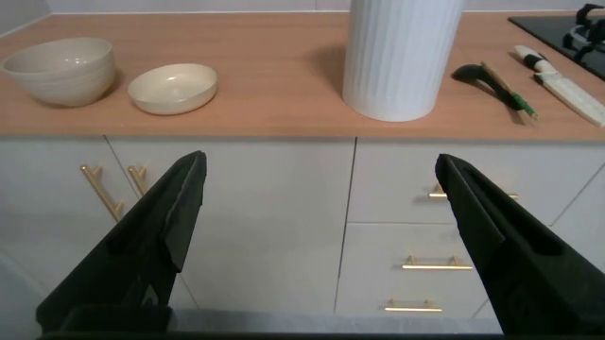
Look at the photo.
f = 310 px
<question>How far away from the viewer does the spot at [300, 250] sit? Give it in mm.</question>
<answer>658</answer>
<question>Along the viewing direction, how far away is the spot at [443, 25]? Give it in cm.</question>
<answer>34</answer>
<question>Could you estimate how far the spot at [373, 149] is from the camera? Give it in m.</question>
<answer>0.45</answer>
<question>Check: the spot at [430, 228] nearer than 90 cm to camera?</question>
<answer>yes</answer>
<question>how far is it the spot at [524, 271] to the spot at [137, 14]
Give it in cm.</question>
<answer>99</answer>
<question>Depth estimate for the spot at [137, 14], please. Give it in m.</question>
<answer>0.82</answer>
